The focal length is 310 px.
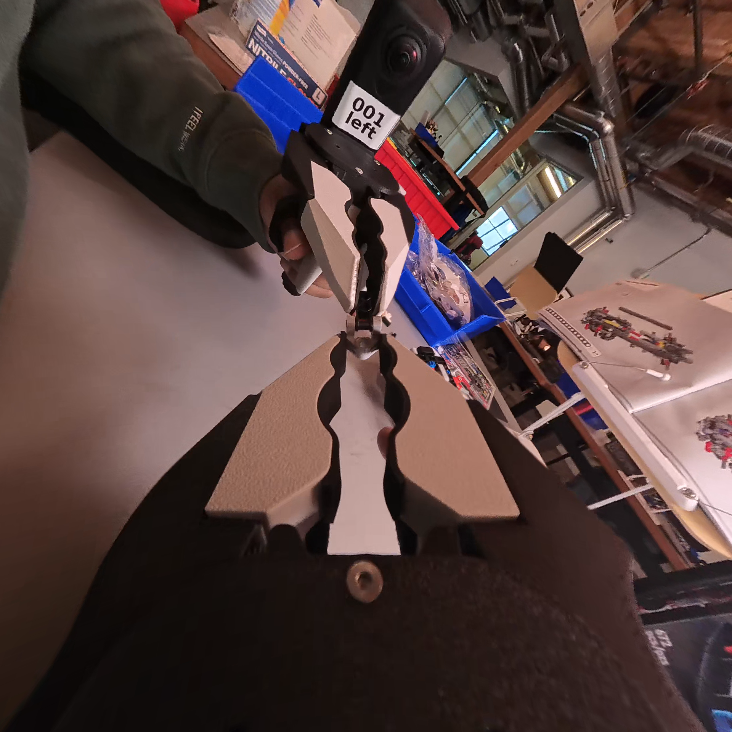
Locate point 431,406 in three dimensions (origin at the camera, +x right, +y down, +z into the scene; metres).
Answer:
(0.020, 0.012, 0.092)

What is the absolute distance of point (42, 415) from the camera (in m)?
0.13

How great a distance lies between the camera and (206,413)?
179mm

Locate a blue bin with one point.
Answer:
[447,313]

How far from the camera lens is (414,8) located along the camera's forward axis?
16.1 centimetres

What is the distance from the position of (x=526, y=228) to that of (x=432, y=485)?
5.88 metres

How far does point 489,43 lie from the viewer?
4811 millimetres

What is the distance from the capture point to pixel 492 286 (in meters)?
2.52

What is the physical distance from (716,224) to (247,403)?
5.24 m

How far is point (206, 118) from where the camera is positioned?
232 mm

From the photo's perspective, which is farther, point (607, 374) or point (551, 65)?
point (551, 65)

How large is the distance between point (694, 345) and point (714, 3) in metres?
4.69

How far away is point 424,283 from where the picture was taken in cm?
58.1

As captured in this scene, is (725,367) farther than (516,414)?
No

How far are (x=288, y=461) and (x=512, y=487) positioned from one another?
0.170ft

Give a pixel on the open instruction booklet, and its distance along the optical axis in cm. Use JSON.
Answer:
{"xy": [633, 336], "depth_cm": 46.9}

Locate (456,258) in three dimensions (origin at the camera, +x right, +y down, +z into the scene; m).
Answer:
(0.224, -0.266, 0.762)

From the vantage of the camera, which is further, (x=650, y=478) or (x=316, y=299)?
(x=650, y=478)

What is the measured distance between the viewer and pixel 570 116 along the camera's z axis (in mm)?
3696
